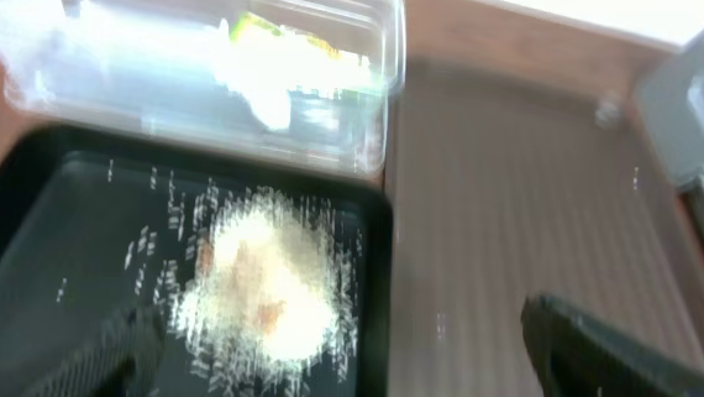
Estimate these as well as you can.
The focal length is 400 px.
Relative to the jaws, the side-to-side position of the black tray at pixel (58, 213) is 20.5 centimeters left.
For the fingertips to be even with the black tray, the arm must advance 17.7 centimeters.
